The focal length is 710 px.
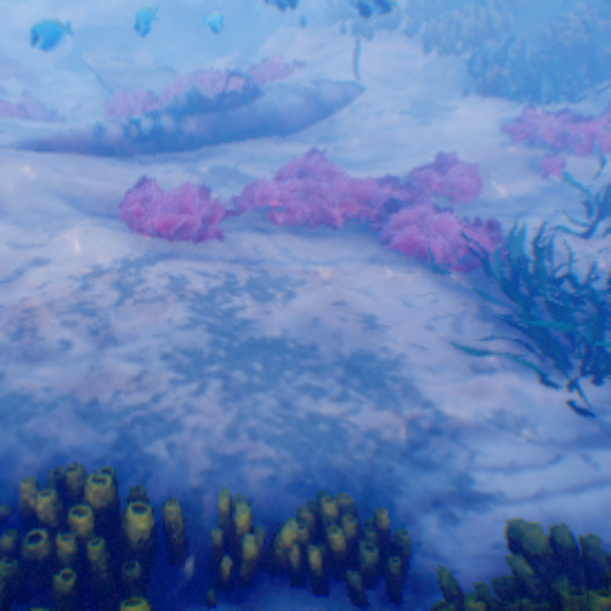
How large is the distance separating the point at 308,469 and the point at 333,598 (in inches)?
57.5

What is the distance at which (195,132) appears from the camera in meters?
12.8

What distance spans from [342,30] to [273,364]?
13.3 m

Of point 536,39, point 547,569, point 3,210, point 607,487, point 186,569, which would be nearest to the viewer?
point 547,569

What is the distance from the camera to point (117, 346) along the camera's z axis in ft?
23.4

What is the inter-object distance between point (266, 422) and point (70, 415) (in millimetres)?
1829

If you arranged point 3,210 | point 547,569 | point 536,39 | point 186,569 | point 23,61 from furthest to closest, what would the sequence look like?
point 23,61 > point 536,39 > point 3,210 > point 186,569 > point 547,569

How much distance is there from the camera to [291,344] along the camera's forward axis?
7.89 metres

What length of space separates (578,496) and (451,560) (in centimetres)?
146

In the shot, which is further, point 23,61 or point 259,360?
point 23,61

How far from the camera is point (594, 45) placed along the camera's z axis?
15604mm

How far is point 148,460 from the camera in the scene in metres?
6.06

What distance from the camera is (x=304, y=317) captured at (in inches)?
330

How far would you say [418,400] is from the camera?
743 cm

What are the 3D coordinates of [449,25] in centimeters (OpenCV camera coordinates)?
(314, -654, 1754)

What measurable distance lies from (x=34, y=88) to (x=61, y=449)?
1831 cm

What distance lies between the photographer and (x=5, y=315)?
722cm

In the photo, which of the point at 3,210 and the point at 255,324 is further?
the point at 3,210

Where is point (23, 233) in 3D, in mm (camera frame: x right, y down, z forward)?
(-3556, -911, 8414)

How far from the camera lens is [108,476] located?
4.90 m

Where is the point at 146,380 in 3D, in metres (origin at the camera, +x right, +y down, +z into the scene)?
(-1.60, 0.73, 6.87)

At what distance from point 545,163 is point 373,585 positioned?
27.5ft
